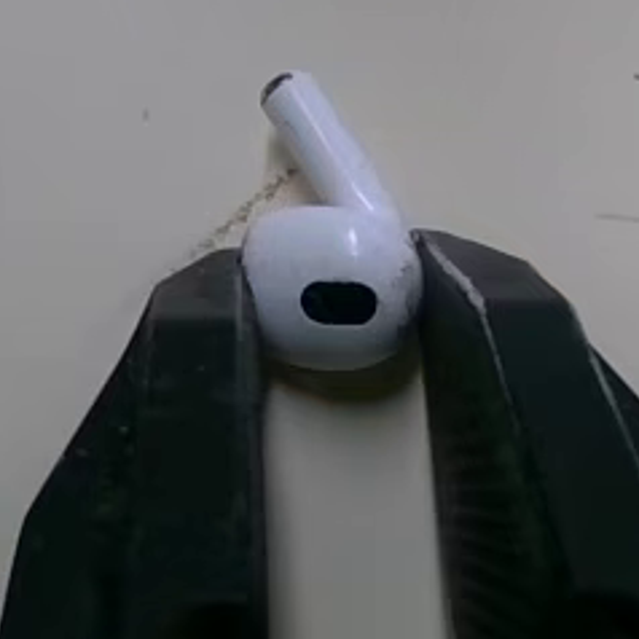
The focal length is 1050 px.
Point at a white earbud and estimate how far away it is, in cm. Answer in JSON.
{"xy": [334, 269], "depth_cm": 9.0}
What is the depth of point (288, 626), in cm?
8.7
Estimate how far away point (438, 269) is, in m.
0.090
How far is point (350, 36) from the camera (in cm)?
11.5
